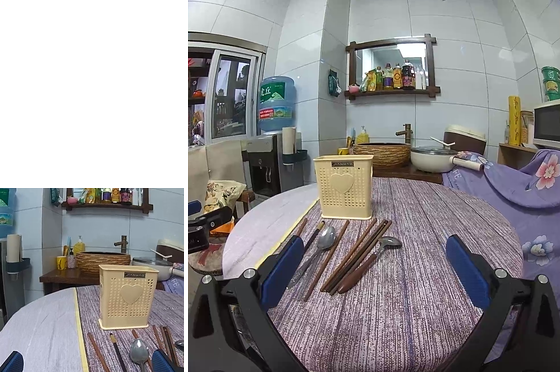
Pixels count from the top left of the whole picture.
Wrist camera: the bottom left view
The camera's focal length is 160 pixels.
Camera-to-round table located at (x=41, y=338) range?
33.8 centimetres.
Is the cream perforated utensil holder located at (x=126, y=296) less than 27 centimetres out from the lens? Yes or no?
No.
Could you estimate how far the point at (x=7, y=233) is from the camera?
92.1 centimetres.
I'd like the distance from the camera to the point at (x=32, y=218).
99.6 centimetres.
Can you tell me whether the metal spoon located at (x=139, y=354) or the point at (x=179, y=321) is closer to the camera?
The metal spoon located at (x=139, y=354).
